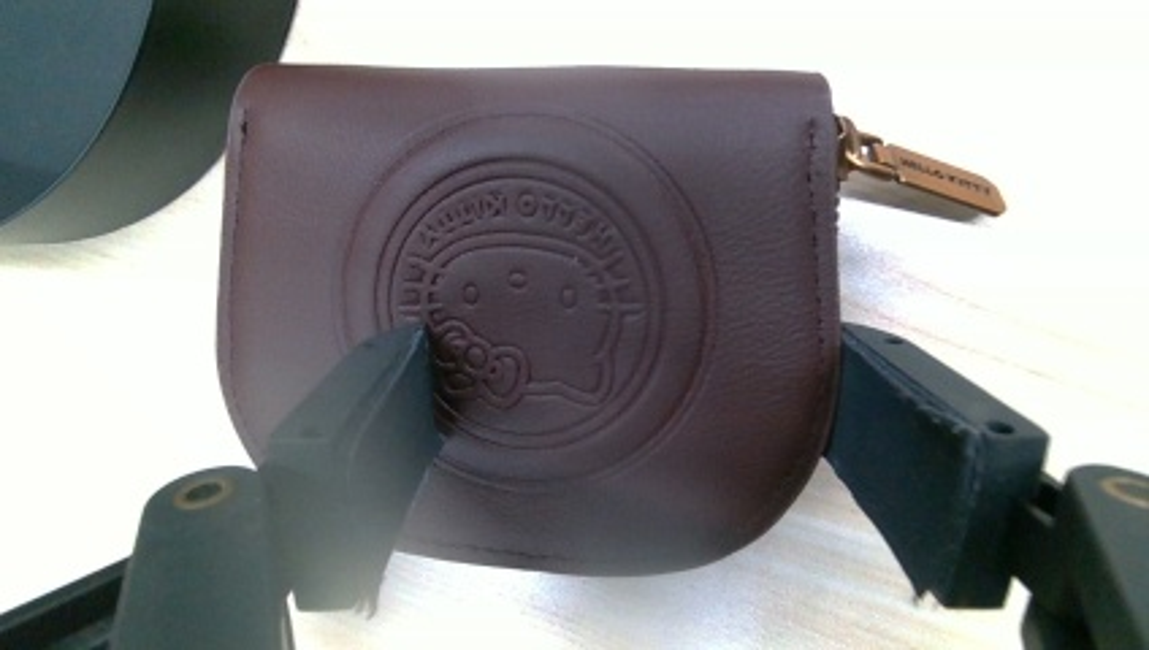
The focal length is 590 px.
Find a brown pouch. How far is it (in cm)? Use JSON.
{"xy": [575, 215], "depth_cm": 9.1}
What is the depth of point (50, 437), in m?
0.15
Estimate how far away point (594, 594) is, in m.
0.13
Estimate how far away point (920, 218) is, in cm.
10.9
